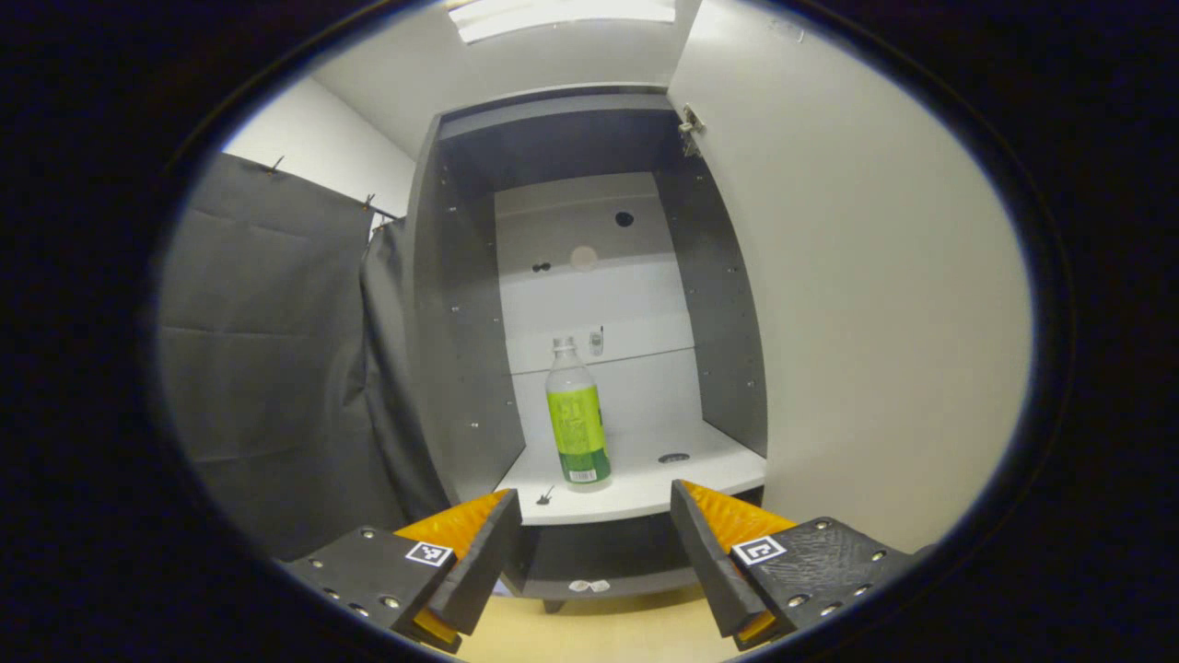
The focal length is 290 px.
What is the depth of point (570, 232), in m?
0.581
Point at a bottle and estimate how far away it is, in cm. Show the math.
Pixel: (571, 388)
Opposite edges: (551, 415), (599, 406)
Apparent size = √((599 − 551)² + (415 − 406)²) = 49 px
Real size ≈ 5.8 cm
Distance from the camera = focal length × real size / apparent size = 290 × 5.8 / 49 = 34.3 cm
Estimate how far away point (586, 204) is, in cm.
58.4
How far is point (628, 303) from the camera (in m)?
0.570
